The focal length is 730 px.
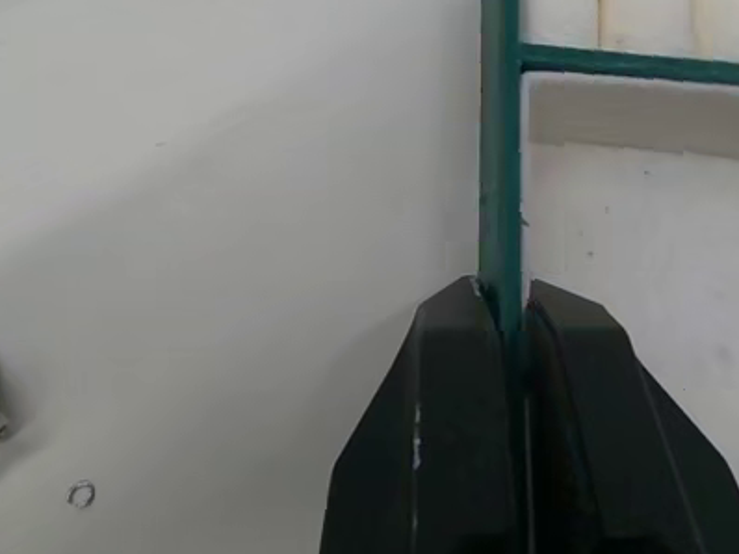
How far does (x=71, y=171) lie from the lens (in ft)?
0.37

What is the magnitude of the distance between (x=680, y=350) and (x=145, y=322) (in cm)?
7.6

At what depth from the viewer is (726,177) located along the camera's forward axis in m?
0.11

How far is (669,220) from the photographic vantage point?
10.9 cm

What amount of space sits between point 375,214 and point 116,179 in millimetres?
39

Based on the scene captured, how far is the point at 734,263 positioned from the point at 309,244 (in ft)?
0.21

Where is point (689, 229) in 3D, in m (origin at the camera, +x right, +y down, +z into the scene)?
(0.050, -0.007, 0.109)

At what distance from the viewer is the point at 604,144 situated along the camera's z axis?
112mm

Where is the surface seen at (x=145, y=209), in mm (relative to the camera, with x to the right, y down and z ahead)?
(-33, -10, 111)

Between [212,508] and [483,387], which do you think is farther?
[212,508]

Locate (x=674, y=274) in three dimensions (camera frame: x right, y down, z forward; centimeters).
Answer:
(4.6, 0.0, 10.6)

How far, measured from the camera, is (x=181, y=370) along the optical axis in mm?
103

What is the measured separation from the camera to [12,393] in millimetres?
100

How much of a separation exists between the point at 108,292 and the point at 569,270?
0.217ft

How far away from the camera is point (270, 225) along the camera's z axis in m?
0.11

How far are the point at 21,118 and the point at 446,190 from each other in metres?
0.07

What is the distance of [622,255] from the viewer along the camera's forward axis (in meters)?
0.11

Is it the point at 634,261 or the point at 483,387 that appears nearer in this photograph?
the point at 483,387

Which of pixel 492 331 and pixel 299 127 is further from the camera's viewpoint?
pixel 299 127

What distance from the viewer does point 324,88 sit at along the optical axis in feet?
0.38

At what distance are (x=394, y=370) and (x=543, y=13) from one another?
6.1 cm
